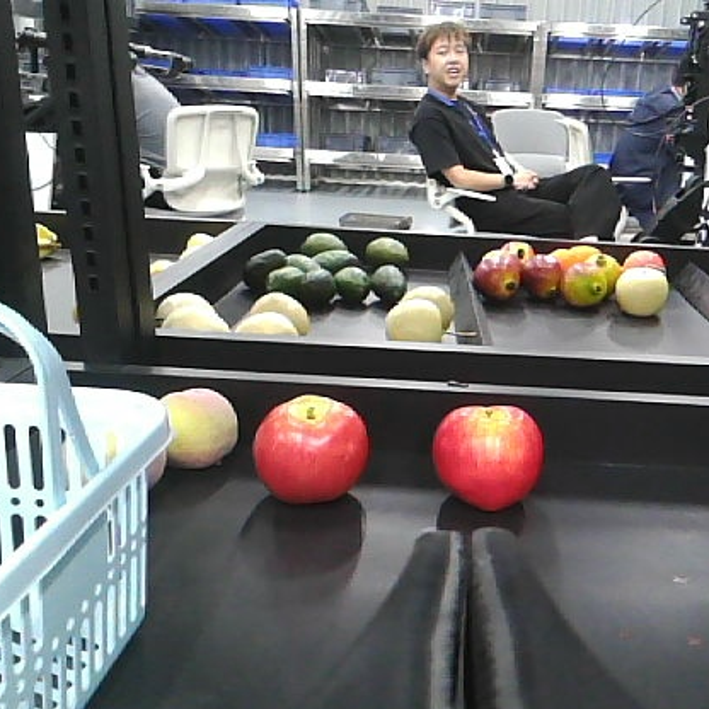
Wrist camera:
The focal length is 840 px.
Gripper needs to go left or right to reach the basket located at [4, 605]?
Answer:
Left.
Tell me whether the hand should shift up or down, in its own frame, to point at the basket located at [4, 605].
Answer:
Down.
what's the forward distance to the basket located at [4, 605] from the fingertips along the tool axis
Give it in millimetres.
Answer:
197 millimetres.
